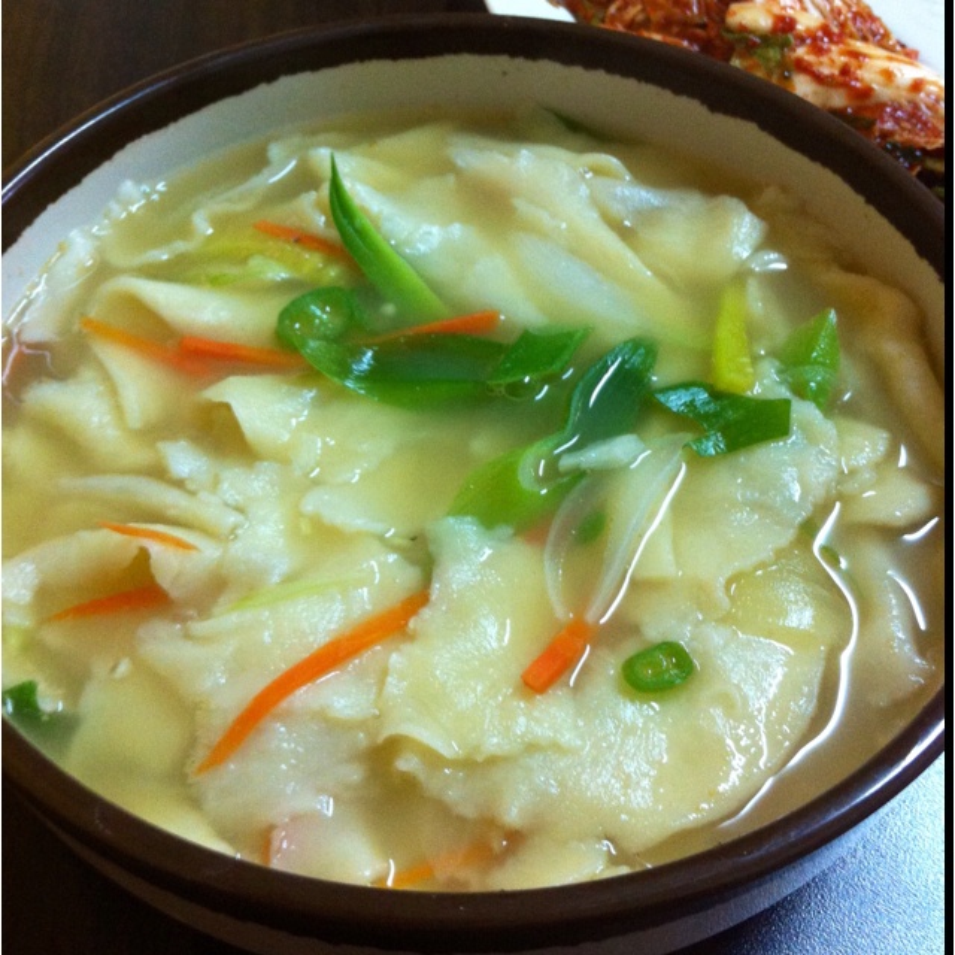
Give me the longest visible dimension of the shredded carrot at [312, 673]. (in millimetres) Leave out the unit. 48
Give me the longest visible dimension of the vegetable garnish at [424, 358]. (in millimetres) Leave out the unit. 54
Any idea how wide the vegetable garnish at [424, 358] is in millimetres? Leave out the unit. 14
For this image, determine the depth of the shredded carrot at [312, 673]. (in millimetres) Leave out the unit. 259
